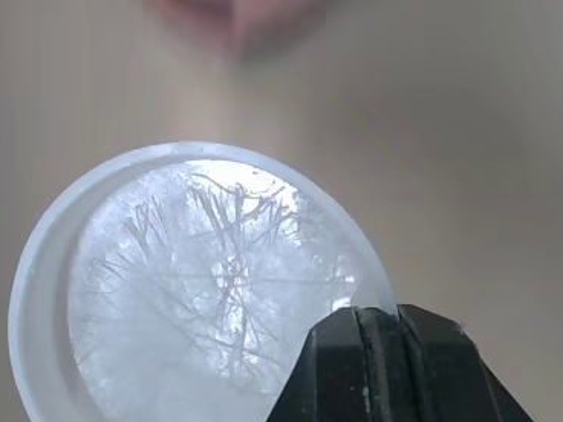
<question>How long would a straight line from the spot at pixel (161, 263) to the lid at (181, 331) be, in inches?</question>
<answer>roughly 0.5 inches</answer>
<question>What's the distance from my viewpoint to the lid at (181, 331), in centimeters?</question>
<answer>roughly 11.1 centimeters</answer>
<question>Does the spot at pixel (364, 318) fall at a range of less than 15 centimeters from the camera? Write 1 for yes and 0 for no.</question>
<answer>1</answer>
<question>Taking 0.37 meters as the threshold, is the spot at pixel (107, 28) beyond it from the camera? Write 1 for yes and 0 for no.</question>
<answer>0</answer>
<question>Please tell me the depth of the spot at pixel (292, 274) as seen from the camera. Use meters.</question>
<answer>roughly 0.110 meters</answer>
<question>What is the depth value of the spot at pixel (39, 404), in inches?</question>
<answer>roughly 4.2 inches</answer>
